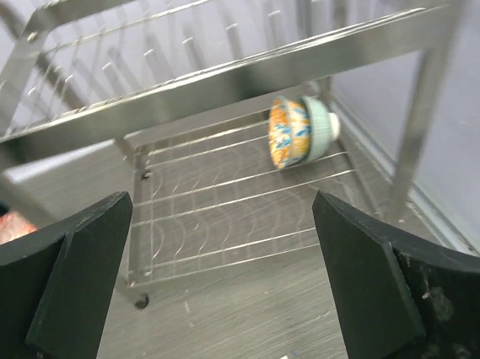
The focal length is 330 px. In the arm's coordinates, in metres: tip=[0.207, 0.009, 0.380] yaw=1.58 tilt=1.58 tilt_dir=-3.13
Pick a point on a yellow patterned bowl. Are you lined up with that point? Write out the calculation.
Yellow patterned bowl: at (289, 126)
Where the gripper would land if it went straight down: (299, 356)
Gap right in the image ≈ 0.037 m (measured in the arm's xy plane; from this camera angle, the point appears left of the landing spot)
Gap up in the image ≈ 0.302 m
Image right, in the arm's axes = (cos(yaw), sin(yaw)) = (cos(1.58), sin(1.58)) = (-0.009, 1.000)
Image up, in the arm's axes = (-sin(yaw), cos(yaw)) = (-1.000, -0.009)
Move = gap right × image right + gap up × image up = 0.037 × (-0.009, 1.000) + 0.302 × (-1.000, -0.009) = (-0.302, 0.034) m
New position = tip + move = (0.207, 0.009) + (-0.302, 0.034) = (-0.095, 0.043) m
Length of the move = √((-0.302)² + 0.034²) = 0.304 m
Lined up (within 0.02 m)? 0.304 ≥ 0.02, so no
